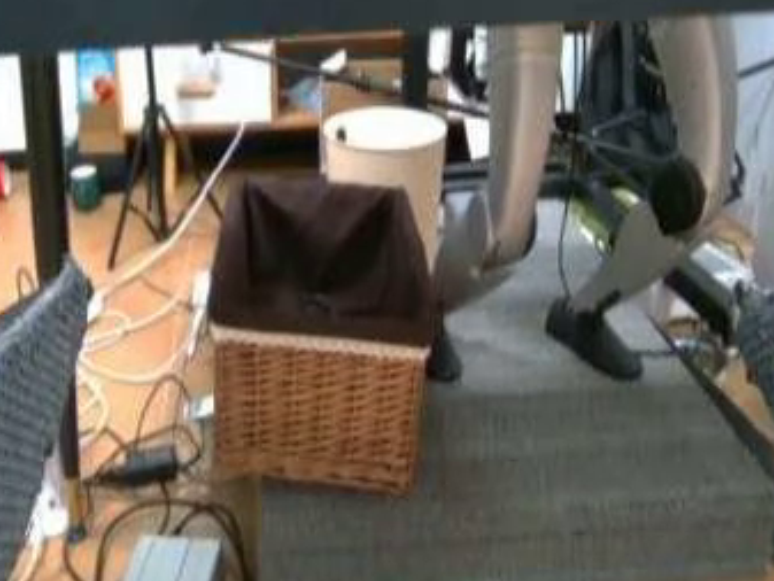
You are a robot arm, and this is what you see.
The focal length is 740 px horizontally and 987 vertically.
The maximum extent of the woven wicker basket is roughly 11.5 in.
